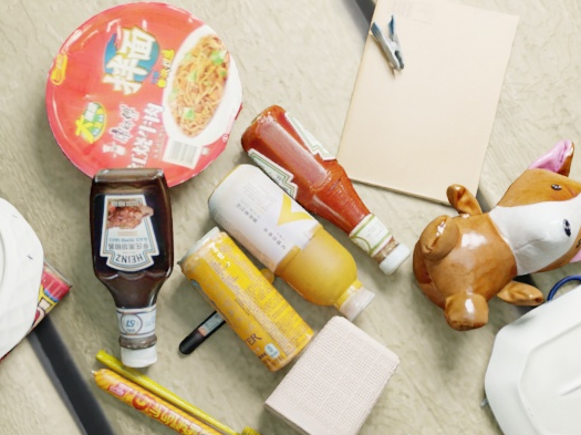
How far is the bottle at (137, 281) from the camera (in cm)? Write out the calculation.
Edges: (127, 168), (138, 369)
Real span across the view ≈ 19.7 cm
Span in the image = √((138 − 127)² + (369 − 168)²) = 201 px
Focal length ≈ 1020 px
Distance = focal length × real span / span in the image = 1020 × 19.7 / 201 = 100.0 cm
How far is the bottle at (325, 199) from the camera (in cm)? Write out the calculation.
Edges: (252, 121), (402, 263)
Real span across the view ≈ 20.8 cm
Span in the image = √((402 − 252)² + (263 − 121)²) = 207 px
Distance = focal length × real span / span in the image = 1020 × 20.8 / 207 = 102.5 cm
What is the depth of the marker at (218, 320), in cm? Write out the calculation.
Edges: (179, 353), (268, 273)
Real span across the view ≈ 12.1 cm
Span in the image = √((268 − 179)² + (353 − 273)²) = 120 px
Distance = focal length × real span / span in the image = 1020 × 12.1 / 120 = 102.8 cm
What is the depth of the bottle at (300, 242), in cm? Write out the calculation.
Edges: (220, 181), (365, 308)
Real span across the view ≈ 19.2 cm
Span in the image = √((365 − 220)² + (308 − 181)²) = 193 px
Distance = focal length × real span / span in the image = 1020 × 19.2 / 193 = 101.5 cm
